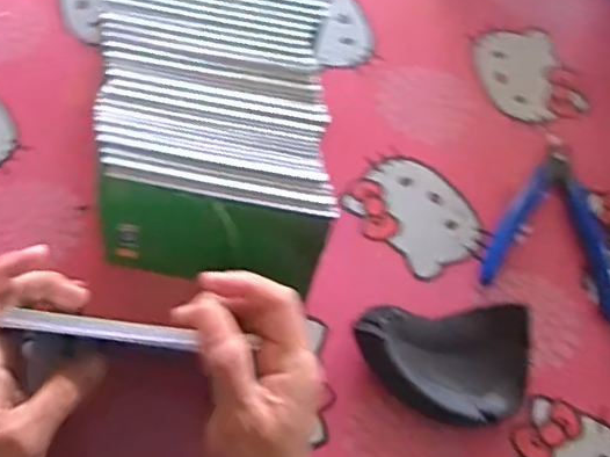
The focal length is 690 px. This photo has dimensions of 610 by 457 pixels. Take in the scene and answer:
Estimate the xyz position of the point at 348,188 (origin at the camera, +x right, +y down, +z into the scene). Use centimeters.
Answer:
(2.8, -2.8, 47.6)

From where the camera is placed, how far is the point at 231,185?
39.3 cm

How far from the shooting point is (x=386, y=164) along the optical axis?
0.490 m

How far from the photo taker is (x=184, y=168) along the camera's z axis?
15.37 inches

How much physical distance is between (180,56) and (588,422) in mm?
329

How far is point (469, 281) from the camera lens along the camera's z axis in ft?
1.548

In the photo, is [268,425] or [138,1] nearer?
[268,425]

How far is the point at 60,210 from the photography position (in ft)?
1.443

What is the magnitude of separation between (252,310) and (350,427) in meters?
0.122

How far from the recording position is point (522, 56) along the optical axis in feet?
1.748

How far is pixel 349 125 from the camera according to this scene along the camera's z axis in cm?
49.2

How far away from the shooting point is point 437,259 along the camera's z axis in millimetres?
473

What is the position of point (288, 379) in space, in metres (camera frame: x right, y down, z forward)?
(-0.010, 0.071, 0.347)

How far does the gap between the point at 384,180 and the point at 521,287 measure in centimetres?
10.9

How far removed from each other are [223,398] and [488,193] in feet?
0.830

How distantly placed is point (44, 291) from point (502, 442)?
27.9 centimetres

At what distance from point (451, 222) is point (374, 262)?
6.2 cm

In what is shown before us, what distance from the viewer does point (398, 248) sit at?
471 millimetres

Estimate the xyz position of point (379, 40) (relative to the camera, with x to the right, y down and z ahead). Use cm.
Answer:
(5.6, -14.3, 52.1)
